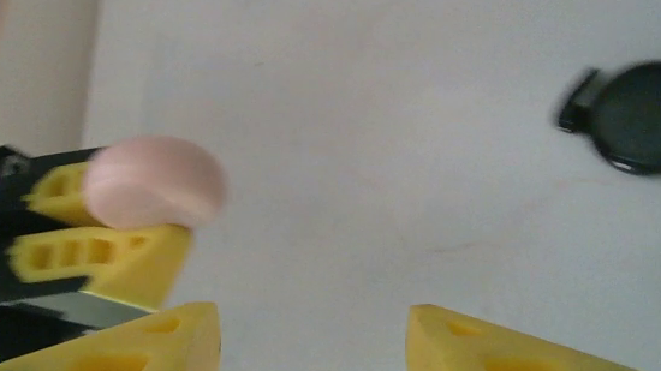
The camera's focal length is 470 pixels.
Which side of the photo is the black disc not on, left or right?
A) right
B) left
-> B
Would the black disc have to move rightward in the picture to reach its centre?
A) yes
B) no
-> B
